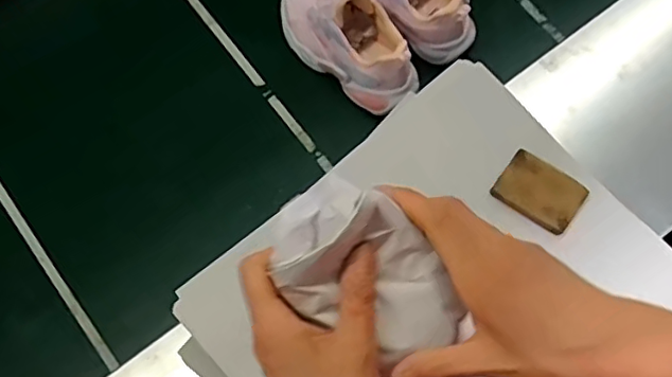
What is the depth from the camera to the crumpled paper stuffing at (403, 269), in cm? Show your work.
Edges: (311, 185), (450, 344)
True size across the view: about 11.3 cm
Size in pixels = sqrt((450 - 311)^2 + (344 - 185)^2) = 211 px
Focal length: about 590 px
Distance = focal length * true size / size in pixels = 590 * 11.3 / 211 = 31.6 cm
